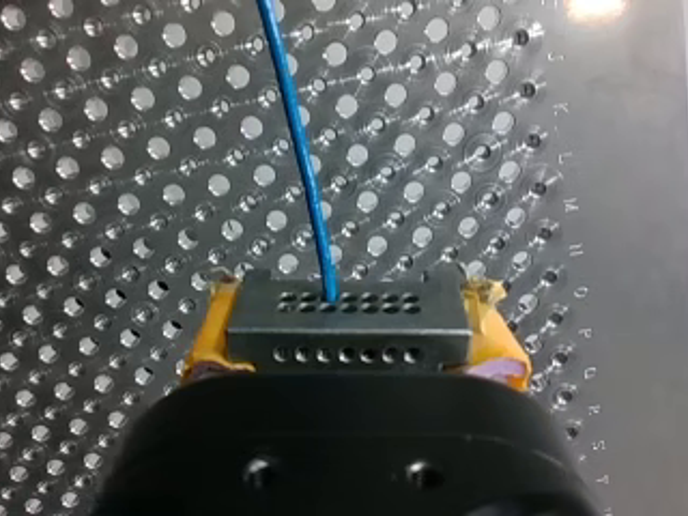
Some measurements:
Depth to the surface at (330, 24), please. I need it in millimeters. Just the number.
280
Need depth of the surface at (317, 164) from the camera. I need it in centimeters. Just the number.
29.6
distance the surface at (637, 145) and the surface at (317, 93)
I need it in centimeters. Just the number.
14.5
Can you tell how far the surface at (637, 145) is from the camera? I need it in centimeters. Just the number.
29.1
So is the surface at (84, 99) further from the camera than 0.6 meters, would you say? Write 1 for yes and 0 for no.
0
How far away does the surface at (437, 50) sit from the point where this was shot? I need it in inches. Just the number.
11.1
